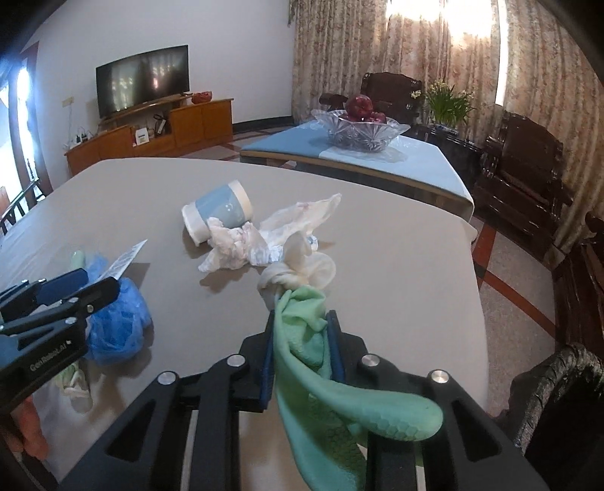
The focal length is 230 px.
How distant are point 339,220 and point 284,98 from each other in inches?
152.31

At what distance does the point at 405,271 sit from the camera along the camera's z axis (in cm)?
21.8

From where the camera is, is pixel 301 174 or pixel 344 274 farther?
pixel 301 174

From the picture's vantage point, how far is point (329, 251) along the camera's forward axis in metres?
0.237

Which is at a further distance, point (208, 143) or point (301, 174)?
point (208, 143)

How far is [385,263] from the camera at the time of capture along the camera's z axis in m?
0.227

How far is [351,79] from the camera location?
2.373m

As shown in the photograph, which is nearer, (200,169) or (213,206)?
(213,206)

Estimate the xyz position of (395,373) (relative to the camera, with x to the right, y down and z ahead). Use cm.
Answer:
(3.2, 4.0, 6.8)

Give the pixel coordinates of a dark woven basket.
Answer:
(566, 416)

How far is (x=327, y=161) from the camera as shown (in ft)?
1.568

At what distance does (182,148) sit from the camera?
2.253 meters

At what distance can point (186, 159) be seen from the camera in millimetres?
490

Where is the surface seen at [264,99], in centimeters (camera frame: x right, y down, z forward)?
(-58.4, -243.0, 294.0)

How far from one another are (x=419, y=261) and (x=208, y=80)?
3317 millimetres

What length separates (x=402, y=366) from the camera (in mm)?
144

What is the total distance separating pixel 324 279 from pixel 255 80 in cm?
368.8

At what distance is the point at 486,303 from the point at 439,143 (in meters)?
1.522
